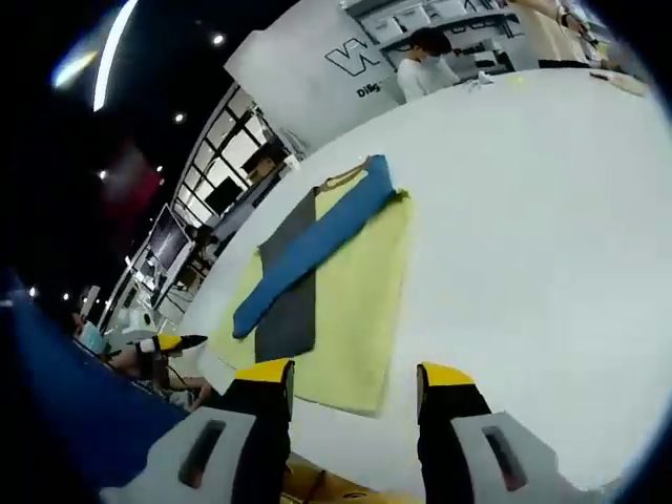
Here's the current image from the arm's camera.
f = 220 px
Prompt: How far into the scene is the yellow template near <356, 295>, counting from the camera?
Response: roughly 24.4 cm

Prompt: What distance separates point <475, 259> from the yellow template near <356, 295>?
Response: roughly 13.2 cm

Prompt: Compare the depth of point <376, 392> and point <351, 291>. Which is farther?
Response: point <351, 291>

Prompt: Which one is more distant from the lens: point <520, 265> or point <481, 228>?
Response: point <481, 228>

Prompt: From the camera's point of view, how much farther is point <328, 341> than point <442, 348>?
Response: roughly 6.6 cm

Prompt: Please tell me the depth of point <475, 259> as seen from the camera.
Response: roughly 19.1 cm

